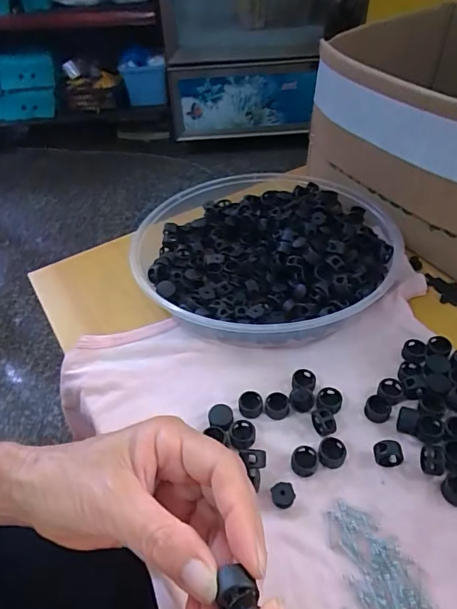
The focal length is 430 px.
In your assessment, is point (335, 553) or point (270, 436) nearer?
point (335, 553)

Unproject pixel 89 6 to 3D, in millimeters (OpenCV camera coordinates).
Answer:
(-468, -1007, 1464)

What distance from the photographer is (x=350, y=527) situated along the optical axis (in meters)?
0.25

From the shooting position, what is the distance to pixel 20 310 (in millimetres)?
1173

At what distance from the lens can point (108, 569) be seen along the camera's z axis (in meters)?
0.38

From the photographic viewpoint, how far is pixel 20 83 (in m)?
1.58

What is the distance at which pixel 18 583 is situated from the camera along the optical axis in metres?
0.35

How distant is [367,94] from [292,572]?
0.35 meters

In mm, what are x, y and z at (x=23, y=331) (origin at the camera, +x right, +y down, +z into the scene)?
(-525, 68, 1112)

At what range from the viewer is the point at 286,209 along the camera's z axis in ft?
1.33

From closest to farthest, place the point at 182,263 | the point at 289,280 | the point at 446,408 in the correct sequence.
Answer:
the point at 446,408, the point at 289,280, the point at 182,263

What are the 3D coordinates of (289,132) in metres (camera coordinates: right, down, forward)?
(0.220, -0.625, 1.576)

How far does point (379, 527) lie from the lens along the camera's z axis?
250 millimetres

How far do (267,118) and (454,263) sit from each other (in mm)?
1335

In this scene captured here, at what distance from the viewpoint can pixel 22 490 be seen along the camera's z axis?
0.719 ft

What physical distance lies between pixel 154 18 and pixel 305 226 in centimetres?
141.3

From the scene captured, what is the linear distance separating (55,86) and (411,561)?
1.80 m

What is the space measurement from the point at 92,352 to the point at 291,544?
201mm

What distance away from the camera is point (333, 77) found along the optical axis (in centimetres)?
40.0

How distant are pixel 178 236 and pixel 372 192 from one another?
0.20 metres

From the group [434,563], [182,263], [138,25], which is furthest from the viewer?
[138,25]

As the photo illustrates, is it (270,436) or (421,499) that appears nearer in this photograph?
(421,499)
